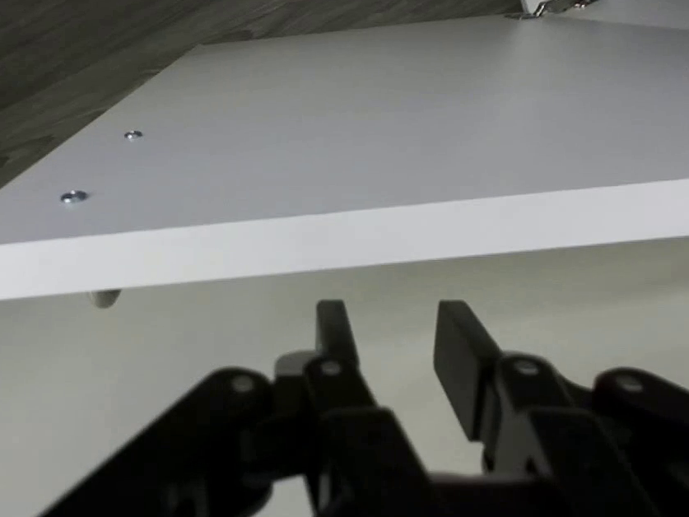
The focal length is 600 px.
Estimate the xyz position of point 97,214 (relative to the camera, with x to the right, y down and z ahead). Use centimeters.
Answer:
(-8.3, -1.5, 19.5)

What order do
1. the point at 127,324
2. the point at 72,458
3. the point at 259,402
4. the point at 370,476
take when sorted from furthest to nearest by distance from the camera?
the point at 127,324 > the point at 72,458 > the point at 259,402 > the point at 370,476

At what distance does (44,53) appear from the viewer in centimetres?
97.0

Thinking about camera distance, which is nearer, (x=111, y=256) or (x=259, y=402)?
(x=259, y=402)

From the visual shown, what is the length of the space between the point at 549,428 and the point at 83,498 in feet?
0.243

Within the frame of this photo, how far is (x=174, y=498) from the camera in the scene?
0.089m

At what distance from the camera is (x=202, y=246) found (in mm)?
186

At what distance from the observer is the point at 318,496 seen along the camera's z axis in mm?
108

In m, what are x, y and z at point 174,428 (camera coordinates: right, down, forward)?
(-0.030, 0.030, 0.102)

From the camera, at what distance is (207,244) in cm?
18.6

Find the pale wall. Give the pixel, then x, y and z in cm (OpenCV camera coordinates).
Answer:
(38, 402), at (-28.3, 13.4, 53.0)

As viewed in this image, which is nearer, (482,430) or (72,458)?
(482,430)

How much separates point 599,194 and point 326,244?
0.284ft

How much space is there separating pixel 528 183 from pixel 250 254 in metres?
0.093

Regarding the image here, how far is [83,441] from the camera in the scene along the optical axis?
1.457 ft

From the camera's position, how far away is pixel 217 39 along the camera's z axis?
3.321ft

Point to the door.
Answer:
(325, 140)

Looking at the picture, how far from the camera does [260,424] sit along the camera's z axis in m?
0.114

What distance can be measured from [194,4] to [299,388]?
994 millimetres
